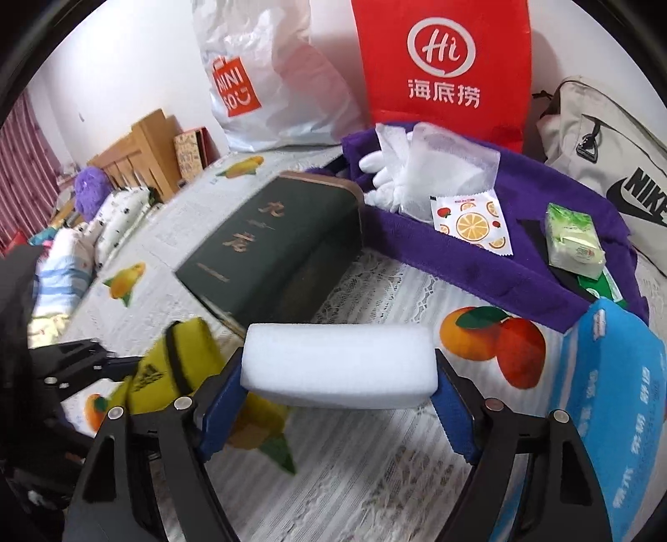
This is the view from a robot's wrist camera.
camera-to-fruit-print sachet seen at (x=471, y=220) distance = 7.5 inches.
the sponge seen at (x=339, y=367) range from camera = 3.8 inches.
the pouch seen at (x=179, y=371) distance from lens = 4.8 inches.
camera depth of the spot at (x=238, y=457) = 4.9 inches.
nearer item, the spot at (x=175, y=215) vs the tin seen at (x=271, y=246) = The tin seen at (x=271, y=246).
